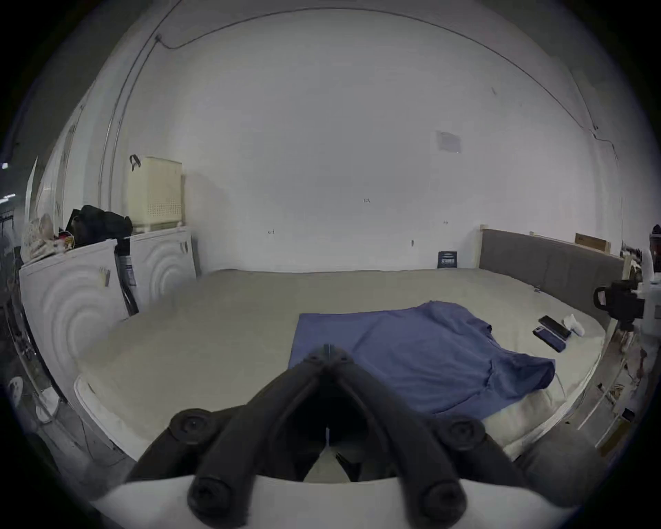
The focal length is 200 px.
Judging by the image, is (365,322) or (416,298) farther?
(416,298)

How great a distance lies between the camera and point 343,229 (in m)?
1.265

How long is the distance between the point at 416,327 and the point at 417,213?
0.947 metres

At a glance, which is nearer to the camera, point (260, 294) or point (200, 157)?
point (260, 294)

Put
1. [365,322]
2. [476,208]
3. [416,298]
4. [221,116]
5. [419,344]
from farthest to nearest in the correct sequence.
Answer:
[476,208] → [221,116] → [416,298] → [365,322] → [419,344]

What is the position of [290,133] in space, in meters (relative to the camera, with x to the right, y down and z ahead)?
(-0.270, -0.888, 1.106)

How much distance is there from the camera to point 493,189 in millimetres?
1184

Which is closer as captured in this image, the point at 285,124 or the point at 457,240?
the point at 285,124

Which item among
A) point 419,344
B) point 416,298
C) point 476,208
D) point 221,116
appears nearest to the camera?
point 419,344

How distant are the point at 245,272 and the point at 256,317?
2.145 feet

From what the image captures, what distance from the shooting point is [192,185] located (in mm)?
1173

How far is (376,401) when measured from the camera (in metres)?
0.061

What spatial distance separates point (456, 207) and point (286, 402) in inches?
62.58

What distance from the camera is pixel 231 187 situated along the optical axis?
1.191 metres

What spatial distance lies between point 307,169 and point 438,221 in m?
0.988

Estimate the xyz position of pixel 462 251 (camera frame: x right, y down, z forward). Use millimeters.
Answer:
(1033, -105, 1305)

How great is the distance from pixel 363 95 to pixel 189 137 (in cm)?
137.7

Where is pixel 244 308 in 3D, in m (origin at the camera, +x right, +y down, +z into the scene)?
(-0.332, 0.166, 0.696)

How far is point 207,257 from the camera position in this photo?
1308mm

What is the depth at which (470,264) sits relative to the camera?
133.0cm

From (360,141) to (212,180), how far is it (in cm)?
107.9

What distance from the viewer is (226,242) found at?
128.3 cm

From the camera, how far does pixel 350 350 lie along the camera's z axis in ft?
1.544
